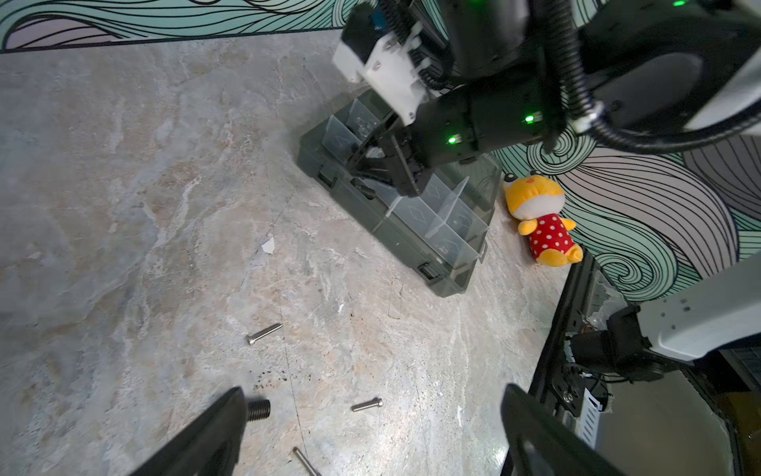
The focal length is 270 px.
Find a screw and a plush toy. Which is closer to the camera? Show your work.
Screw: pixel (376, 402), depth ≈ 30.3 cm
Plush toy: pixel (535, 197), depth ≈ 52.9 cm
Comparison: 30.3 < 52.9
Closer to the camera: screw
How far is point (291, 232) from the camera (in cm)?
34.4
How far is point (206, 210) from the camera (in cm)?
30.8
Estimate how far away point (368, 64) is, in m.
0.223
